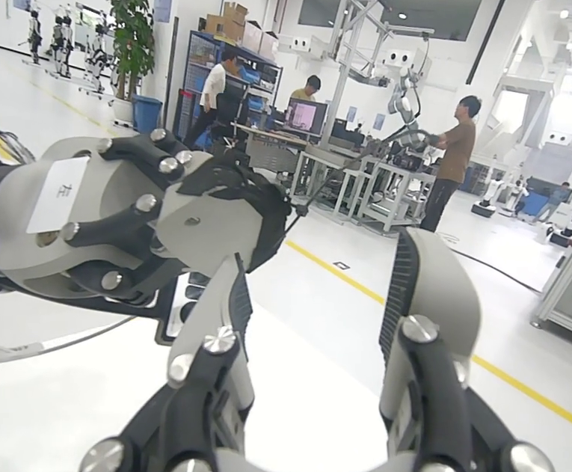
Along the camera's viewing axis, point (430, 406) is 0.2 ft out.
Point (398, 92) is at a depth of 12.2 ft.
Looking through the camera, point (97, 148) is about 0.5 ft away.
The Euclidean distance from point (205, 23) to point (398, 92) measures 9.7 ft.
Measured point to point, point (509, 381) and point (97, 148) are 7.6 ft apart.
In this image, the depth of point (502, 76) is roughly 18.5 ft.
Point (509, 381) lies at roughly 5.8 ft from the camera.
